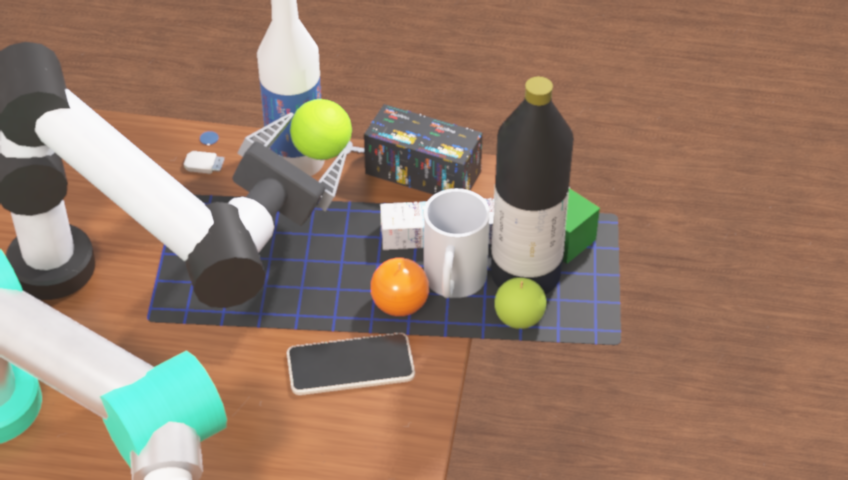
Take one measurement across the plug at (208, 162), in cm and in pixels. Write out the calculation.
Real size ~ 4.9 cm
Opposite edges: (185, 160), (222, 164)
Size in the image = sqrt((222 - 185)**2 + (164 - 160)**2) = 37 px
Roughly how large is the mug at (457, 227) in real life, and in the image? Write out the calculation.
Real size ~ 13.4 cm
Opposite edges: (457, 189), (457, 297)
Size in the image = 297 - 189 = 108 px
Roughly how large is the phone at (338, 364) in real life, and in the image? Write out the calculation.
Real size ~ 14.6 cm
Opposite edges: (289, 371), (411, 356)
Size in the image = sqrt((411 - 289)**2 + (371 - 356)**2) = 123 px
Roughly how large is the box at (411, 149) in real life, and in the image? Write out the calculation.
Real size ~ 15.8 cm
Opposite edges: (364, 136), (480, 170)
Size in the image = sqrt((480 - 364)**2 + (170 - 136)**2) = 121 px
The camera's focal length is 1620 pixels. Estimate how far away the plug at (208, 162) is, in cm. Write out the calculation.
Depth = focal length * real size / size in the image = 1620 * 4.9 / 37 = 214.5 cm
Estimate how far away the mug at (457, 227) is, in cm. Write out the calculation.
Depth = focal length * real size / size in the image = 1620 * 13.4 / 108 = 201.0 cm
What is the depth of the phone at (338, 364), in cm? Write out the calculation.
Depth = focal length * real size / size in the image = 1620 * 14.6 / 123 = 192.3 cm
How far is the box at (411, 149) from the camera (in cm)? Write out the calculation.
Depth = focal length * real size / size in the image = 1620 * 15.8 / 121 = 211.5 cm
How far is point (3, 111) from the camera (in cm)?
177.8
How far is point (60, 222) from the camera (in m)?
1.95
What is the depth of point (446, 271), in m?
1.92
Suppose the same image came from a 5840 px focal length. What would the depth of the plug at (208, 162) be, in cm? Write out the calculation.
Depth = focal length * real size / size in the image = 5840 * 4.9 / 37 = 773.4 cm
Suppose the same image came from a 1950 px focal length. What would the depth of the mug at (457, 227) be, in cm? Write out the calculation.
Depth = focal length * real size / size in the image = 1950 * 13.4 / 108 = 241.9 cm
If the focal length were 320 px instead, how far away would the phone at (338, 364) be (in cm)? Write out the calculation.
Depth = focal length * real size / size in the image = 320 * 14.6 / 123 = 38.0 cm
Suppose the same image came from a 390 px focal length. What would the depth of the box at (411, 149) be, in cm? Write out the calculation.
Depth = focal length * real size / size in the image = 390 * 15.8 / 121 = 50.9 cm
